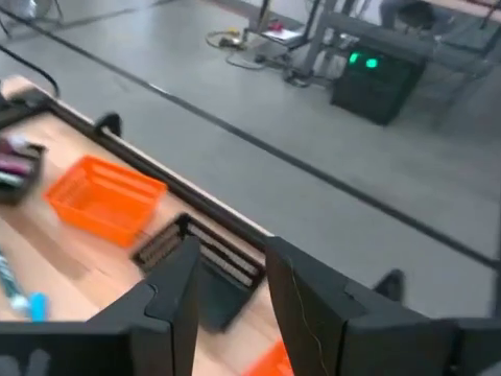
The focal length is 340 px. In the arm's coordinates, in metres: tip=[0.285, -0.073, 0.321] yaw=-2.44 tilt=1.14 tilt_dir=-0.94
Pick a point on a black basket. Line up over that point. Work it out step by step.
Black basket: at (233, 272)
Spot straight below the gripper: below the image
Gap right in the image ≈ 0.088 m
Gap up in the image ≈ 0.194 m
Image right, in the arm's axes = (cos(yaw), sin(yaw)) = (cos(-2.44), sin(-2.44)) = (-0.764, -0.645)
Image up, in the arm's axes = (-sin(yaw), cos(yaw)) = (0.645, -0.764)
Move = gap right × image right + gap up × image up = 0.088 × (-0.764, -0.645) + 0.194 × (0.645, -0.764) = (0.058, -0.205) m
New position = tip + move = (0.285, -0.073) + (0.058, -0.205) = (0.343, -0.278) m
Length of the move = √(0.058² + (-0.205)²) = 0.213 m
Lined up to begin with (within 0.02 m)? 0.213 ≥ 0.02, so no
